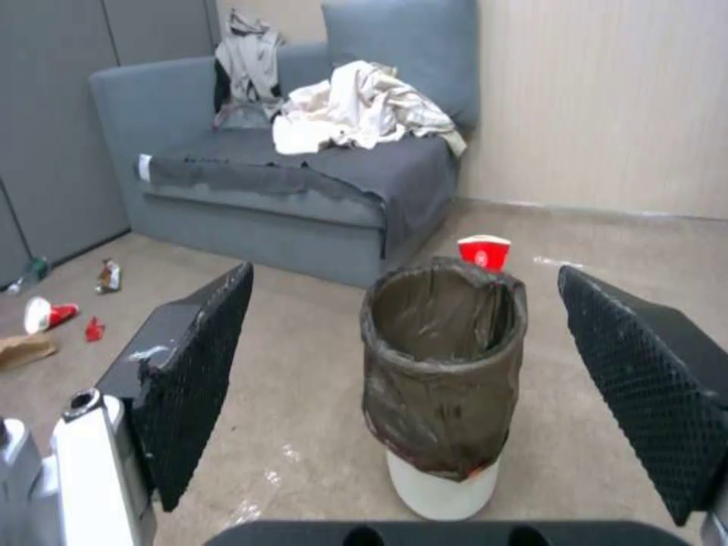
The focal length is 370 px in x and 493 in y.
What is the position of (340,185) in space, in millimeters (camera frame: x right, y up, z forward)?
(-66, 201, 1074)

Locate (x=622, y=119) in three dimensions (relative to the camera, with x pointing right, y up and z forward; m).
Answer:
(0.935, 0.434, 1.336)

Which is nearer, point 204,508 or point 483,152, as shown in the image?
point 204,508

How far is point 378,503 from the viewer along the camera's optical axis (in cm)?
63.7

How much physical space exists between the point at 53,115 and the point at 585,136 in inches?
84.31

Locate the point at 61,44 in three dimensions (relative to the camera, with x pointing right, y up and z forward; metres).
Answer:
(-1.249, 0.726, 1.516)

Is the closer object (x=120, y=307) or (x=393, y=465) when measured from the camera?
(x=393, y=465)

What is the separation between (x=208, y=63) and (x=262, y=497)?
1.723 metres

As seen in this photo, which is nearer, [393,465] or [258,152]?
[393,465]

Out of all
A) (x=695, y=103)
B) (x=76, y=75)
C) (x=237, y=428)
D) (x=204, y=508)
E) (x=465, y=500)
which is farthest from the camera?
(x=76, y=75)

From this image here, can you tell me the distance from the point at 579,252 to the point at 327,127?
918 mm

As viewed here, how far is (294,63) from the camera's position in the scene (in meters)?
1.711

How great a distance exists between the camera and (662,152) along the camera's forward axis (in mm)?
1314

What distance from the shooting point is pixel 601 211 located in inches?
57.41

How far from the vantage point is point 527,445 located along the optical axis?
0.691 meters

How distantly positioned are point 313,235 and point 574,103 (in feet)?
3.438

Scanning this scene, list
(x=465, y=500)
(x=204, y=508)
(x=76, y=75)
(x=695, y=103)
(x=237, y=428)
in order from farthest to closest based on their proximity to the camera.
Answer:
(x=76, y=75), (x=695, y=103), (x=237, y=428), (x=204, y=508), (x=465, y=500)

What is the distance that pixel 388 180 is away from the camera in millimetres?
1043

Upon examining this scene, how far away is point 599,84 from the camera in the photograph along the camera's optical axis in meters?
1.338

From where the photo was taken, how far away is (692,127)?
1.255 metres

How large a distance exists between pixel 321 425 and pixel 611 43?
1.369 metres

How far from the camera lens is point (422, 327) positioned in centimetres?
69.1

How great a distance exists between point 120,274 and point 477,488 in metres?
1.481
